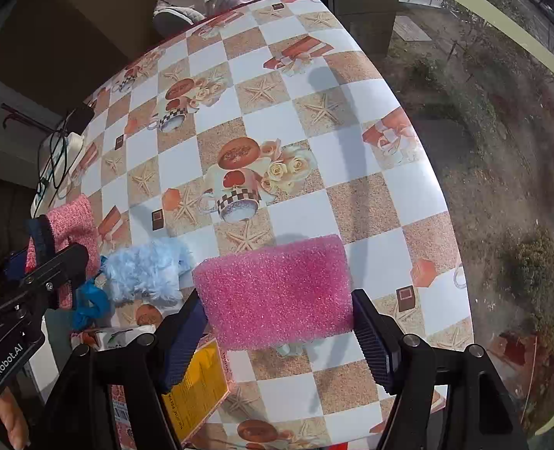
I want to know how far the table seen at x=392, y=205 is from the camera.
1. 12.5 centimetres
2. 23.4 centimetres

2

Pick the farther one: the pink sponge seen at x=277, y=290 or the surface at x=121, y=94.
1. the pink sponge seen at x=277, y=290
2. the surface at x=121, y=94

2

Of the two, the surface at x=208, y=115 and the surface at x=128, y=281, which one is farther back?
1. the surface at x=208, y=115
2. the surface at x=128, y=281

1

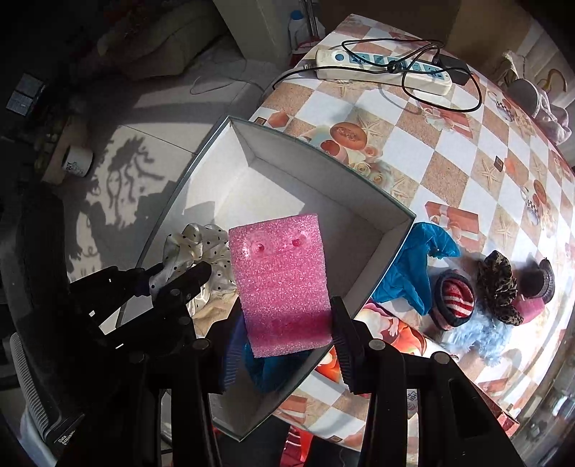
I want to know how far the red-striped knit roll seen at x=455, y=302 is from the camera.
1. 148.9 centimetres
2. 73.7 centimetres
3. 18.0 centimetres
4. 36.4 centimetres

3

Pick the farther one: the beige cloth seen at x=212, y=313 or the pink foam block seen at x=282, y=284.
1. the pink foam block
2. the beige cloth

2

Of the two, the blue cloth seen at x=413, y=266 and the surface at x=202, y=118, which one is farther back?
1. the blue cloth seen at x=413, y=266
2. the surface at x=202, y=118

2

